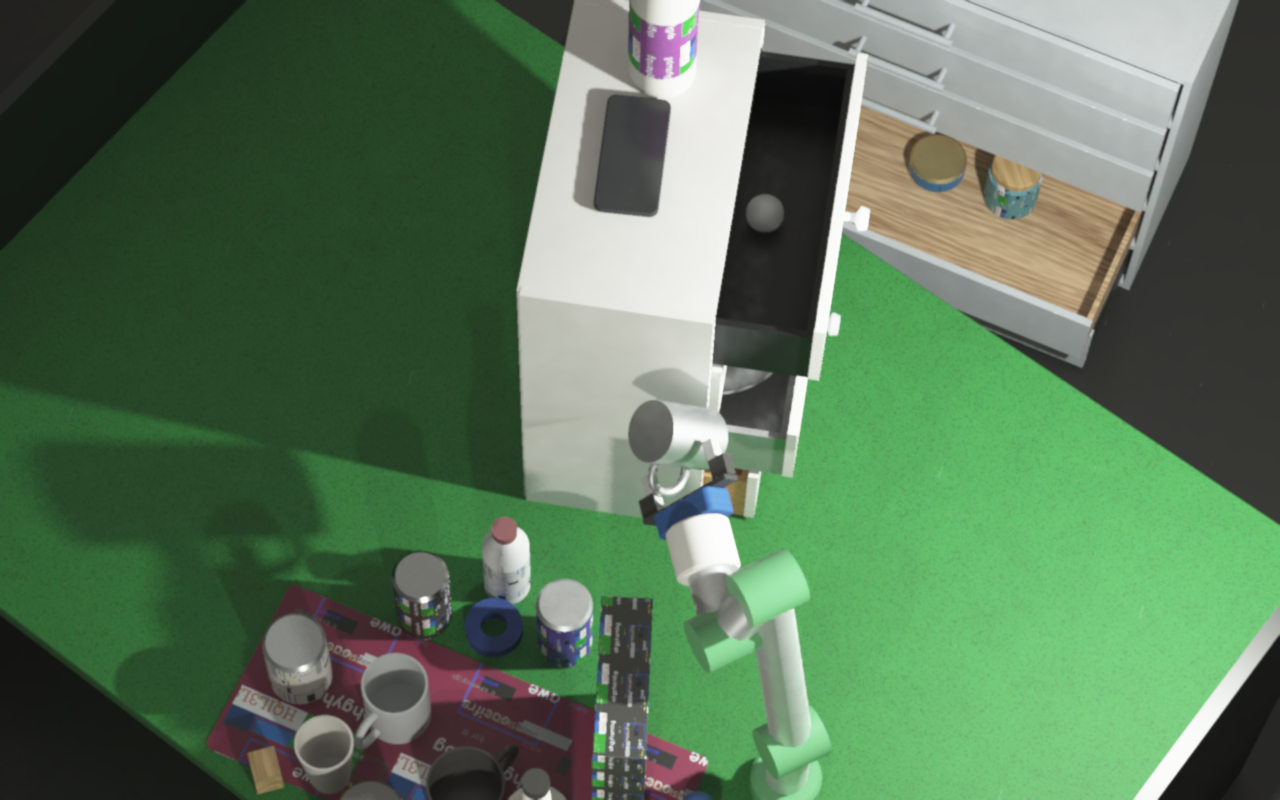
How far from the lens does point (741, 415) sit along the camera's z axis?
401.5 centimetres

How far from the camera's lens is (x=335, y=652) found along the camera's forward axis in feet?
13.21

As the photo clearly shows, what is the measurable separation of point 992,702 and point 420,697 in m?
0.68

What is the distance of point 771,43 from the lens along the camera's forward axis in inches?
194.44

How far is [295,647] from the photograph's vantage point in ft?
12.82

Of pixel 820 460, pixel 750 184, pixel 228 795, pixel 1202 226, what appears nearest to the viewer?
pixel 750 184

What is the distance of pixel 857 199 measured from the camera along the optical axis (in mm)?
5026

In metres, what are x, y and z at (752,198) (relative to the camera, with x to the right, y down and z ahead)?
(0.128, -0.229, 3.847)

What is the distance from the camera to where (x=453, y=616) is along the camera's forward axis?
13.290 feet

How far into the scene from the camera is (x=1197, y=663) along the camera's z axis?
403.8 cm

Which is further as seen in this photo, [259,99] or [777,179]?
[259,99]

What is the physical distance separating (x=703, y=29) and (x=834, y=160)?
0.21 meters

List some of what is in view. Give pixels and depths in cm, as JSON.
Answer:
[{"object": "can", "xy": [422, 595], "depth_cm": 392.7}, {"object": "phone", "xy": [632, 156], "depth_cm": 371.2}]

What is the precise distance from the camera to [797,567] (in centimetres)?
360.2

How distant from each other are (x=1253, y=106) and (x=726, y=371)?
5.087ft

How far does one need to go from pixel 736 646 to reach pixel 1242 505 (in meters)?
0.81

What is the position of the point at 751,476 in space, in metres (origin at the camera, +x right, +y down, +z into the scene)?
(0.132, 0.091, 3.998)

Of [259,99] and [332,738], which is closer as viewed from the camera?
[332,738]
